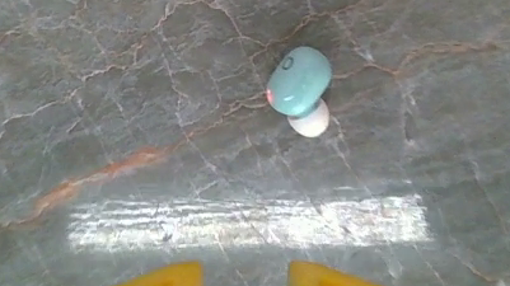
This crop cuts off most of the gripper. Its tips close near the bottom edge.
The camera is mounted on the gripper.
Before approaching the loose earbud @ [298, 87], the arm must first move 0.6 in to the right and 0.5 in up.
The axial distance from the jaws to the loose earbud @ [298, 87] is 2.4 in.
